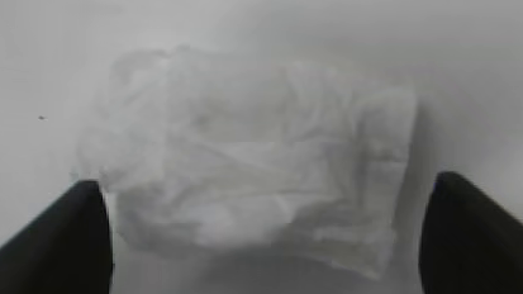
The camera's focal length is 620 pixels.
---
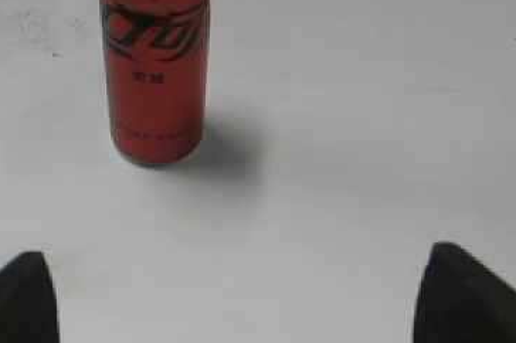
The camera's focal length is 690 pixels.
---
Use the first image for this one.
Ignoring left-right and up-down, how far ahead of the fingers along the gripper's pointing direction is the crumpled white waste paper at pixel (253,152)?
15 mm

